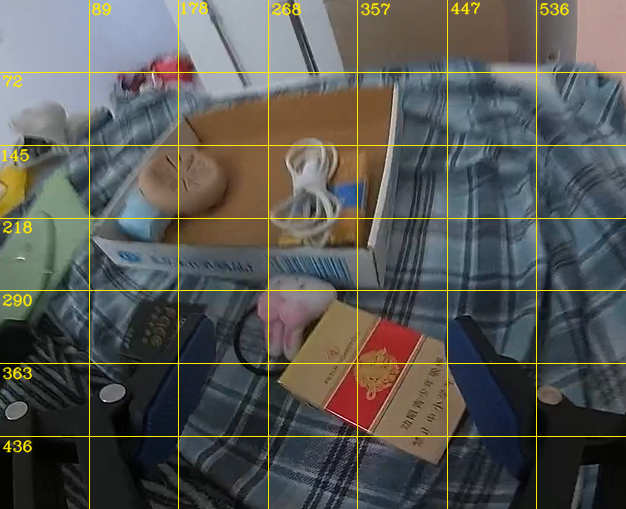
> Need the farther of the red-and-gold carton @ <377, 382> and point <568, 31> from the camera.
As for the red-and-gold carton @ <377, 382> and point <568, 31>, the farther away is point <568, 31>.
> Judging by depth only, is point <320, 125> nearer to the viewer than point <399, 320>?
no
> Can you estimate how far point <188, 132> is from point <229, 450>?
Measured in 3D, the distance from point <229, 450> to point <188, 132> is 0.330 m.
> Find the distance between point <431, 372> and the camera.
The estimated depth of point <431, 372> from the camera is 0.157 m.
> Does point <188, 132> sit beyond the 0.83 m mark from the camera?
no
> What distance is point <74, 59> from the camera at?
Looking through the camera, point <74, 59> is about 2.089 m away.
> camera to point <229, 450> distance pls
The range from the camera to point <229, 450> is 0.178 m.
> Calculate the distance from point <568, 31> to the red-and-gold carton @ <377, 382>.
Point <568, 31> and the red-and-gold carton @ <377, 382> are 1.285 m apart.
